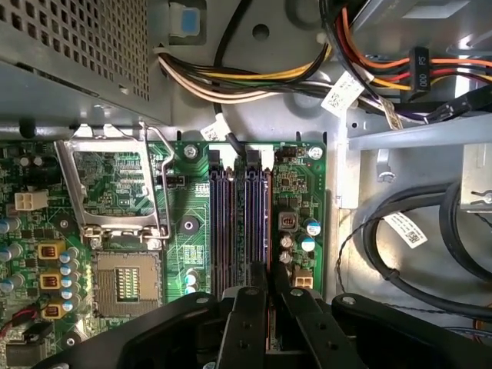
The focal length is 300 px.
the processor socket width estimate - 1.6 inches
estimated 3D distance, the processor socket @ column 124, row 280 to the outermost sockets @ column 262, row 219 - 3.7 inches
